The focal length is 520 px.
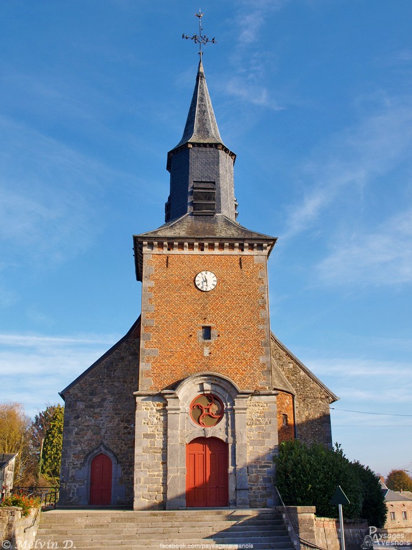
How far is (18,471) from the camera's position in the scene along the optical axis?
39562 mm

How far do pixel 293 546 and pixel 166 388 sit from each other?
5.96m

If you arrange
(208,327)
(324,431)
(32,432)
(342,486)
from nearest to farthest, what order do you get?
(342,486) < (208,327) < (324,431) < (32,432)

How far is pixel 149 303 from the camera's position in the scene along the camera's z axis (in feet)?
58.5

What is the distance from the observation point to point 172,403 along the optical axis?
53.6ft

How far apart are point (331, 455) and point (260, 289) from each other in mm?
5874

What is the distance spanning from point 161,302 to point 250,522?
744 centimetres

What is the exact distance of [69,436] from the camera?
18781 mm

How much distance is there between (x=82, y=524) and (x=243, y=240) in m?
10.3

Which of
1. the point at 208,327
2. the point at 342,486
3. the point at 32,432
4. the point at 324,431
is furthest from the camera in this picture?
the point at 32,432

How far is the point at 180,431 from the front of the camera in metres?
16.2

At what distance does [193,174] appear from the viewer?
2017 cm

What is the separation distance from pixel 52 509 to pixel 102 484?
1.99 m

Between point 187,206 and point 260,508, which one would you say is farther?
point 187,206

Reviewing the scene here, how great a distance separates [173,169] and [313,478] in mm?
12750

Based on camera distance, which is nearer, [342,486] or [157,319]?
[342,486]

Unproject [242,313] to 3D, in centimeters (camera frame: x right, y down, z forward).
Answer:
(126, 133, 1788)

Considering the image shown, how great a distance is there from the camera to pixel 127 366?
64.9 ft

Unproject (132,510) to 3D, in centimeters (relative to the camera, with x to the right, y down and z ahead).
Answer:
(-219, 698, 1543)

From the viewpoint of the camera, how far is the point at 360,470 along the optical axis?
18.6 m

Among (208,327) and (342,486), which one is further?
(208,327)

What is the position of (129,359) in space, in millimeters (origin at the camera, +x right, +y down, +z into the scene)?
(-2940, 3232, 19891)

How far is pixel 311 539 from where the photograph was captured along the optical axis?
12742 mm
